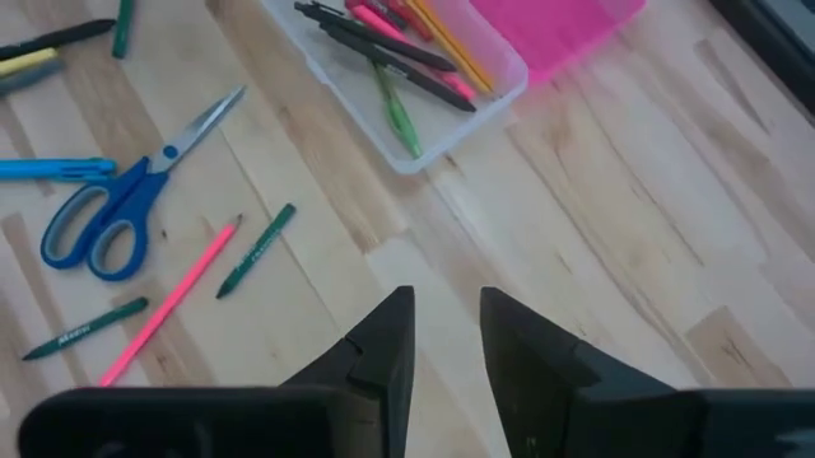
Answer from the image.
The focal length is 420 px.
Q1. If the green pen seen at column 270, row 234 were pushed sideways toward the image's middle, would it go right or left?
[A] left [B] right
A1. [B]

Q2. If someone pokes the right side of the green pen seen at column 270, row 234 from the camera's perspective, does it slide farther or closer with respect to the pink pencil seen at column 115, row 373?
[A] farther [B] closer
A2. [B]

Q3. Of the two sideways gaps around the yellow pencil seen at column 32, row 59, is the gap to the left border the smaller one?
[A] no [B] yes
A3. [B]

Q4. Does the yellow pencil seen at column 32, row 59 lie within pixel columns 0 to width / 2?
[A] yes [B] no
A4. [A]

